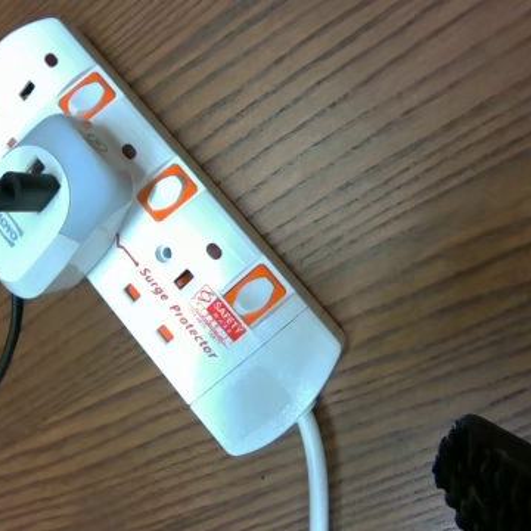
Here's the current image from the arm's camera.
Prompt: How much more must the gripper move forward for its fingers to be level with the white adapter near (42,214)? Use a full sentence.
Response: Only counting the approach direction, the white adapter near (42,214) is forward of the fingertip plane by 9.1 centimeters.

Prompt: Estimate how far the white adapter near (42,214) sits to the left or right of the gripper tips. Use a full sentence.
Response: Centering the tool tip on the white adapter near (42,214) calls for a sideways translation of 6.5 centimeters to the left.

